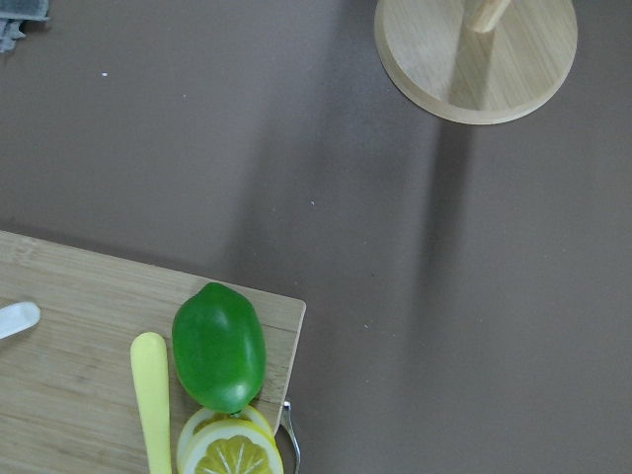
Need depth of the spot at 326,374 from the camera. Use a full sentence. Answer: Along the camera's viewing axis, the spot at 326,374 is 30.0 centimetres out.
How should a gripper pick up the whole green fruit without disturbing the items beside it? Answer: Grasp it gently around its sides from above.
How far away does the spot at 105,393 sit from the point where this was shot? Use a full sentence. Answer: Seen from the camera, the spot at 105,393 lies at a depth of 28.1 centimetres.
What is the depth value of the spot at 153,247? Use a full sentence. Answer: In this image, the depth of the spot at 153,247 is roughly 31.5 centimetres.
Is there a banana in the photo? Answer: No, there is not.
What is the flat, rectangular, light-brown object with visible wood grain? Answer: A wooden cutting board.
Has the spot at 455,242 got more than 70 centimetres of space between it and the camera? Answer: No
